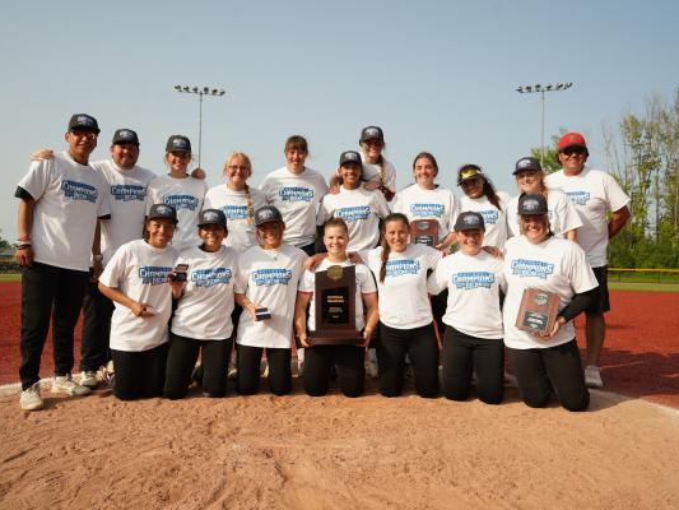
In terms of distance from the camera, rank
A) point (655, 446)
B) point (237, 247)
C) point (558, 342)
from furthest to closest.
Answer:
point (237, 247)
point (558, 342)
point (655, 446)

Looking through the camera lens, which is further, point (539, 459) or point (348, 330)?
point (348, 330)

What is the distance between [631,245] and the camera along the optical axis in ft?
124

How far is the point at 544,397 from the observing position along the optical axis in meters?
4.38

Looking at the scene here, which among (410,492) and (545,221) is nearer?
(410,492)

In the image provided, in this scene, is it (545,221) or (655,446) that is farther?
(545,221)

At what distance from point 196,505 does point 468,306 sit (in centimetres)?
290

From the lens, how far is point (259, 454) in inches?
127

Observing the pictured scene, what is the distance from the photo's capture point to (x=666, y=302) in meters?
17.1

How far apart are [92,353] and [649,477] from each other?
458 cm

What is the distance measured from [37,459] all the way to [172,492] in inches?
41.5

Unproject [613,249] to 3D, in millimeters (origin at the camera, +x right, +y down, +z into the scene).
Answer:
(18196, -382, 34876)

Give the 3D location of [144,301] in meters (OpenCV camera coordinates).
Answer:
(-1.72, 0.41, 4.54)

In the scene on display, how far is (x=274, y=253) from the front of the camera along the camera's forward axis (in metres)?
4.88

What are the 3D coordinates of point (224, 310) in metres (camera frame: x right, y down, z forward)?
(-1.05, 0.51, 4.74)

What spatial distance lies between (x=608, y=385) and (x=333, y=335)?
9.55ft

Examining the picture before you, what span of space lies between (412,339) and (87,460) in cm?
276

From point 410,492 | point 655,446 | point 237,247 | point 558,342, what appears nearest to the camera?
point 410,492

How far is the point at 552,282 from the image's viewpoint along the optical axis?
14.6 ft

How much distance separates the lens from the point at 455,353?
4614 millimetres

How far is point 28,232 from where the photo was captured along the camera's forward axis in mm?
4319

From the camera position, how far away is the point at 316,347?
15.8ft

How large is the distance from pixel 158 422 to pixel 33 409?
3.69 ft
